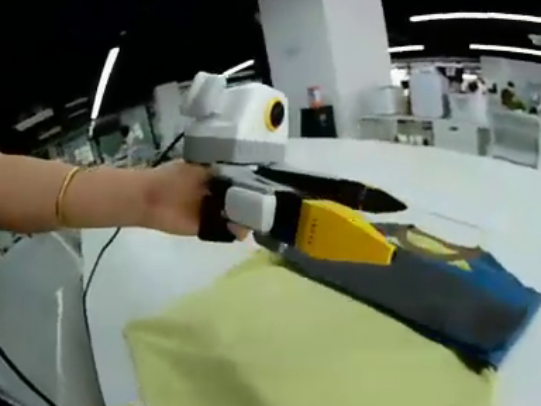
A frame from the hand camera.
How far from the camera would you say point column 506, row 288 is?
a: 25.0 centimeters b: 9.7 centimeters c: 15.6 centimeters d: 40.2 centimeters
a: 25.0 centimeters
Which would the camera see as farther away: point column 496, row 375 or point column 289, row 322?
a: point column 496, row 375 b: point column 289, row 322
b: point column 289, row 322
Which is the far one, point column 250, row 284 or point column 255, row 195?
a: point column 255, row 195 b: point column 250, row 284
b: point column 250, row 284
